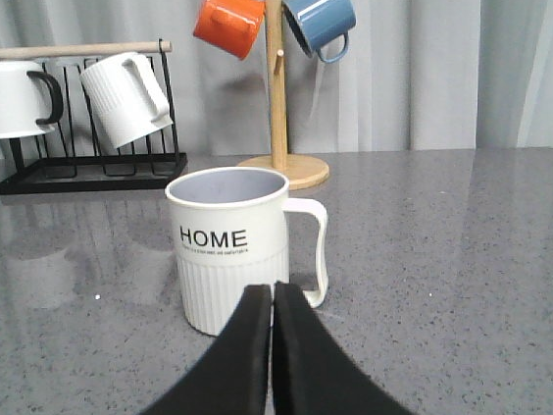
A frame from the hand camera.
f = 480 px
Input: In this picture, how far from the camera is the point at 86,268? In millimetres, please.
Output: 429mm
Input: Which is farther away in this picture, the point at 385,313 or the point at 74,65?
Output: The point at 74,65
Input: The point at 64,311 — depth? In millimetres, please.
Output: 364mm
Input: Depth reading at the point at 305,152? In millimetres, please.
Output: 763mm
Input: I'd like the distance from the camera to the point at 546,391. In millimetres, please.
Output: 270mm
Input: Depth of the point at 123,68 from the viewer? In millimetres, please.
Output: 574mm
